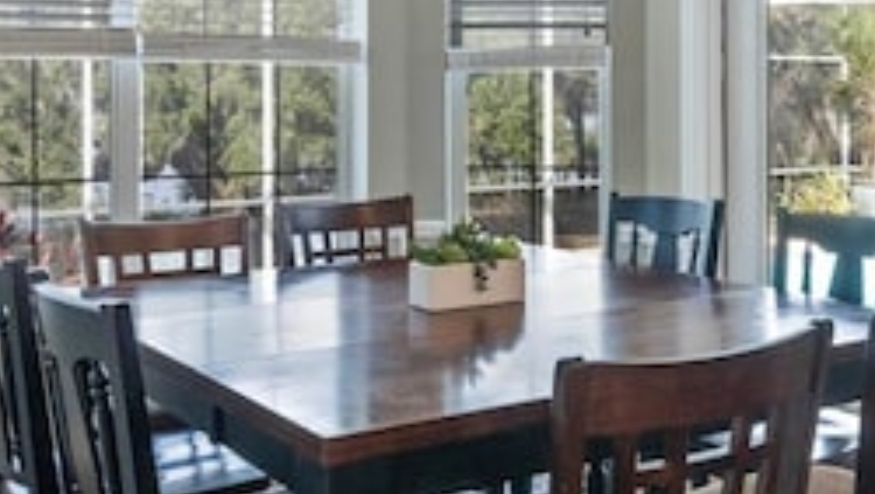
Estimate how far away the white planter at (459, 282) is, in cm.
260.4
